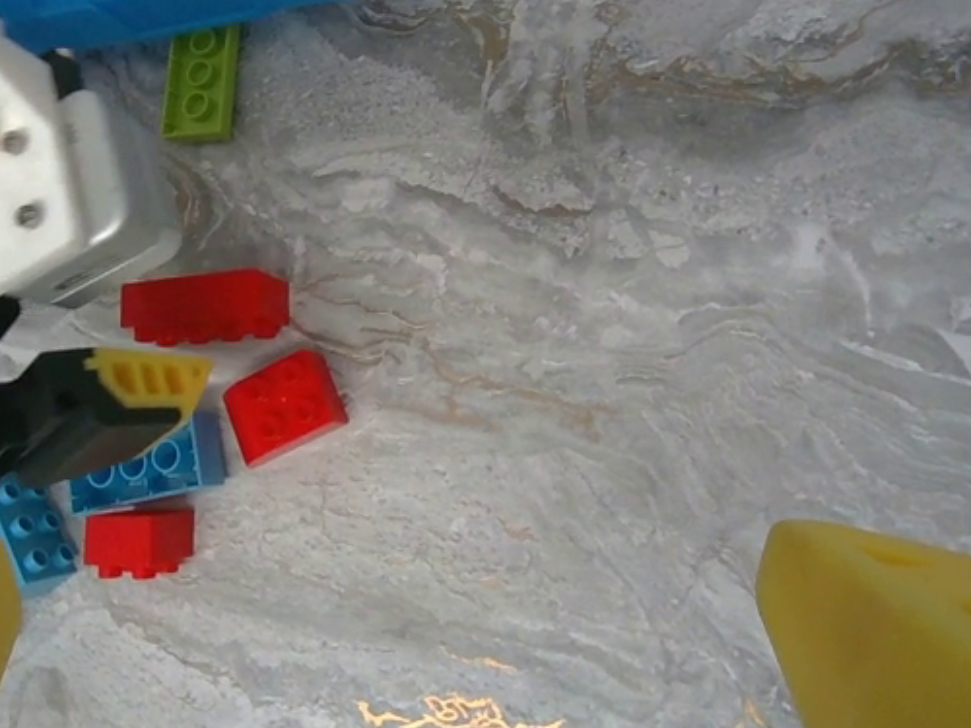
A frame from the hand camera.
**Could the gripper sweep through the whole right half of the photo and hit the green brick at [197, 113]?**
No

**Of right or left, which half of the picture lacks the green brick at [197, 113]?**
Right

